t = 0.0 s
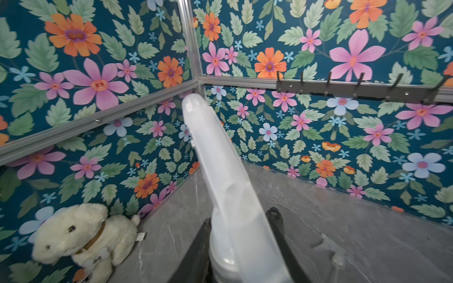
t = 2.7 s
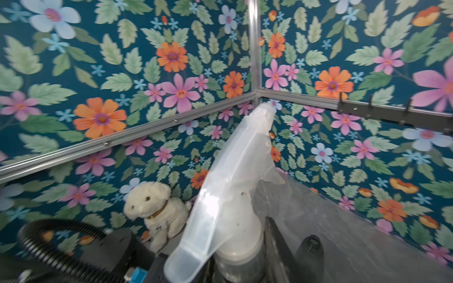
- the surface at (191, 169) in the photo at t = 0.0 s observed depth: 85.0 cm
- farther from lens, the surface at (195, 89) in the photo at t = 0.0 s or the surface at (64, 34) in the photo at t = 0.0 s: the surface at (195, 89) in the photo at t = 0.0 s
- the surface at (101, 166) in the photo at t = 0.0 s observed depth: 50.5 cm
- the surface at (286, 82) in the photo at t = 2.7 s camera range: 67.8 cm
